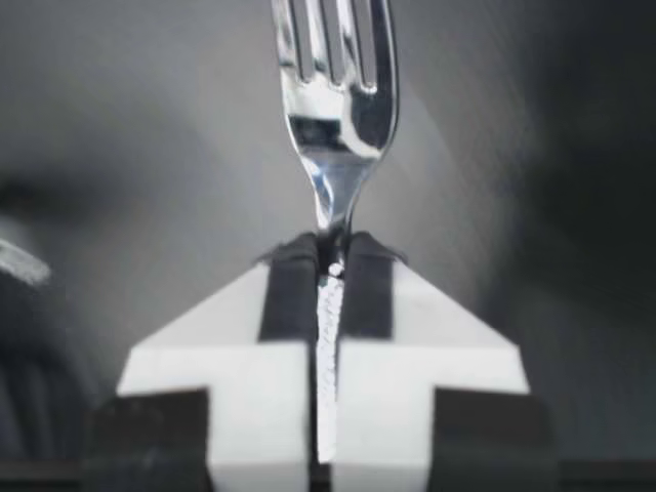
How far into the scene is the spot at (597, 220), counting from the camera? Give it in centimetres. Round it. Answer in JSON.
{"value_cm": 19}

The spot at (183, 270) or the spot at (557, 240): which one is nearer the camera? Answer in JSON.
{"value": "spot at (557, 240)"}

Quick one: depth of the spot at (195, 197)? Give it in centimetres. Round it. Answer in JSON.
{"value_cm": 25}

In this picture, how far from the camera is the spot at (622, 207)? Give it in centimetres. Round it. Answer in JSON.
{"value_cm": 19}

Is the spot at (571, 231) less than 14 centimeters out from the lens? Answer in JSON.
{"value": false}

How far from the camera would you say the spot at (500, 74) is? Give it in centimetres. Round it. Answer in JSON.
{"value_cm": 19}

